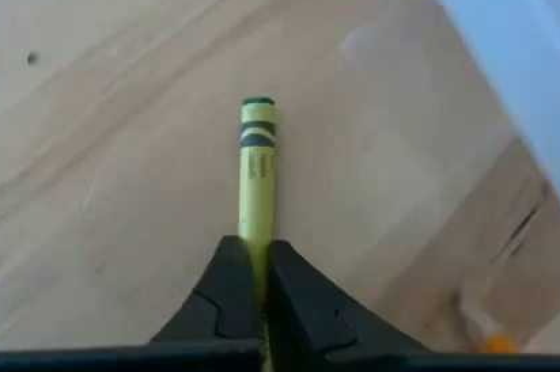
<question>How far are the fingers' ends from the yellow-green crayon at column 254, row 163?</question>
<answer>28 mm.</answer>
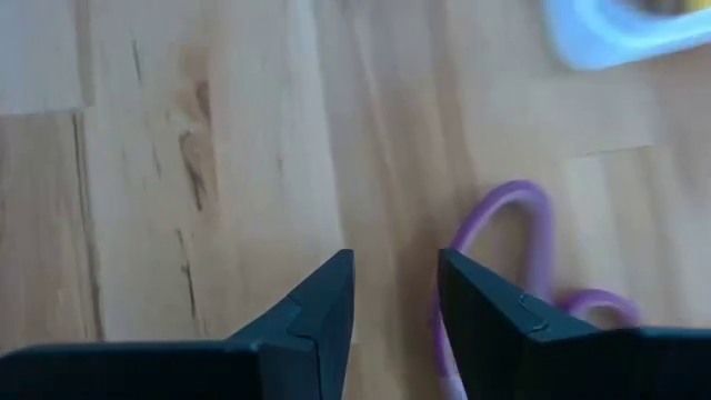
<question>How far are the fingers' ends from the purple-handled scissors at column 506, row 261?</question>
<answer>49 mm.</answer>
